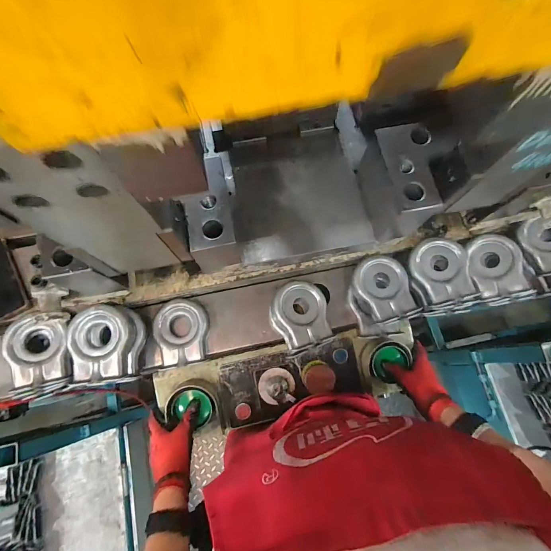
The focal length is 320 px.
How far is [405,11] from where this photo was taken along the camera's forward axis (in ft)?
0.359

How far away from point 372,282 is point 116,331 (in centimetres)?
44.4

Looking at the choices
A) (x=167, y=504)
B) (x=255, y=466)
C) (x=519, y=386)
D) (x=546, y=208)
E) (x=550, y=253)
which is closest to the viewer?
(x=255, y=466)

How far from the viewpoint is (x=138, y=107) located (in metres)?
0.125

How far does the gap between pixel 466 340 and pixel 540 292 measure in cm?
99.7

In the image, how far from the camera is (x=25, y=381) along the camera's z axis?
0.492 m

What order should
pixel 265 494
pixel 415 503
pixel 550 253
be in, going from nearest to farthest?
pixel 415 503 → pixel 265 494 → pixel 550 253

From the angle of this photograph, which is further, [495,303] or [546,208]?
[495,303]

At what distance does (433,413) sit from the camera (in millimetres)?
488

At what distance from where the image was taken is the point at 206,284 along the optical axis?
57.7cm

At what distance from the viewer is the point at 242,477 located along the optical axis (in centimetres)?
27.7

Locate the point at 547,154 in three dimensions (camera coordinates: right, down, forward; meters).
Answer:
(0.293, -0.131, 0.343)

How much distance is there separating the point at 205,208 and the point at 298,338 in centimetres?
27.0

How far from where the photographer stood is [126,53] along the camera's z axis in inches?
4.09

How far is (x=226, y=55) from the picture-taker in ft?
0.368

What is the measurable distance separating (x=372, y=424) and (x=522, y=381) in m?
0.909

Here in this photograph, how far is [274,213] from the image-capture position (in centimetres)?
50.7

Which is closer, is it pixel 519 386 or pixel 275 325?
pixel 275 325

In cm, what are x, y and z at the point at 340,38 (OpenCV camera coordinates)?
(2.3, -8.5, 11.5)

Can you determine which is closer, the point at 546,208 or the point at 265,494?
the point at 265,494

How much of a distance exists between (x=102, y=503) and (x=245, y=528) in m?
0.886

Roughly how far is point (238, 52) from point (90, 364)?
1.691ft

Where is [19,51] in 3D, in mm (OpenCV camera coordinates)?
(-79, -69, 98)
